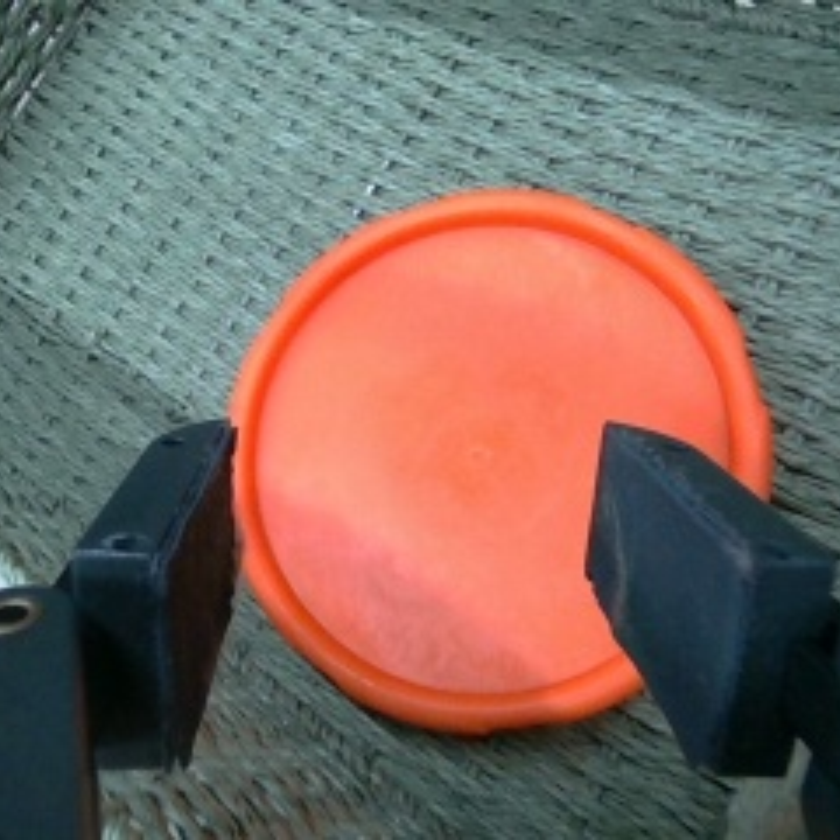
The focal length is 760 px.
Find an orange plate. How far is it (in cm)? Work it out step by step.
Location: (502, 323)
Edges: (336, 685), (635, 228)
Apparent size = sqrt((635 - 336)^2 + (685 - 228)^2) = 546 px
Physical size ≈ 15.0 cm
Distance from the camera = focal length * physical size / apparent size = 760 * 15.0 / 546 = 20.9 cm
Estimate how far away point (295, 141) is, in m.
0.29
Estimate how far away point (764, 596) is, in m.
0.07
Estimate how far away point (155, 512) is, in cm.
7.8
